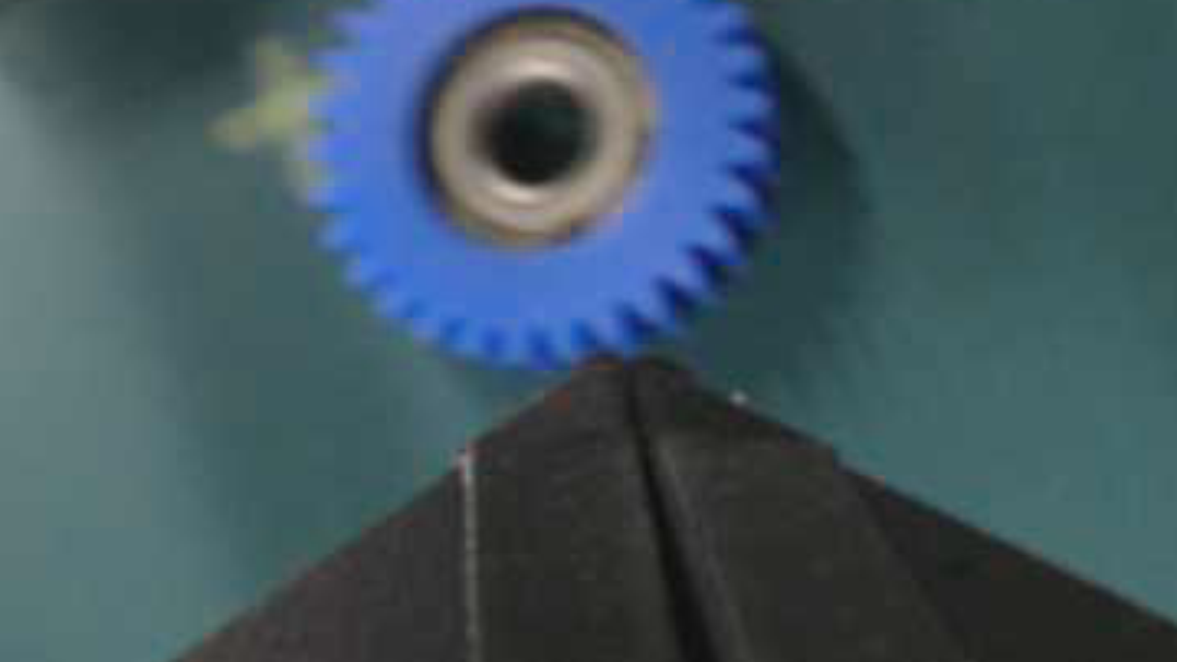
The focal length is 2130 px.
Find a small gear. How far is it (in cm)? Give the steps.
Location: (542, 152)
Endpoints: (319, 134), (768, 134)
Apparent span = 768 - 319 = 449 px
True span ~ 6.0 cm
Distance = focal length * true span / apparent span = 2130 * 6.0 / 449 = 28.5 cm
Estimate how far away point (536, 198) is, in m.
0.282
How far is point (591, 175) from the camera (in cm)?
28.1
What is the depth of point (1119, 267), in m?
0.277
